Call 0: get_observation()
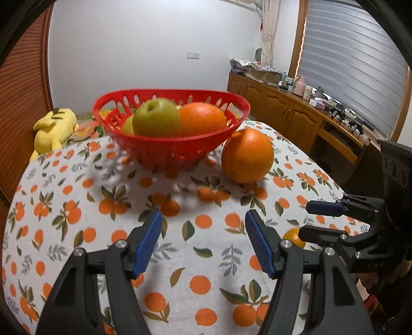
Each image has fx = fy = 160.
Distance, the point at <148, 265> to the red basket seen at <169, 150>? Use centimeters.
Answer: About 12.7 cm
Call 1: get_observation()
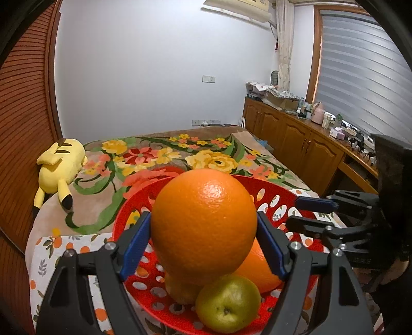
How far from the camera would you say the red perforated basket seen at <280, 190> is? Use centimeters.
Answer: About 22.8 cm
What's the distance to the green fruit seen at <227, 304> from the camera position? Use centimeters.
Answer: About 8.5 cm
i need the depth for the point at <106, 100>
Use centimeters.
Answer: About 147.4 cm
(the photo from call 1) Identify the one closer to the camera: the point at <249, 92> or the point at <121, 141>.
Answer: The point at <121, 141>
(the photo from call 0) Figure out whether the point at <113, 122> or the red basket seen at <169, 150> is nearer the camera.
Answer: The red basket seen at <169, 150>
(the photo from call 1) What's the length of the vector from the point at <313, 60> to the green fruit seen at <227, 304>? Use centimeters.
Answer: About 224.0 cm
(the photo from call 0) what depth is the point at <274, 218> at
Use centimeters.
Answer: About 20.4 cm
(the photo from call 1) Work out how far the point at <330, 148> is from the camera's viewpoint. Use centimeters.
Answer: About 103.7 cm
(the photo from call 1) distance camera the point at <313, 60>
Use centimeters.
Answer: About 121.7 cm
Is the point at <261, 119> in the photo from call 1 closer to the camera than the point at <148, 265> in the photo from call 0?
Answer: No
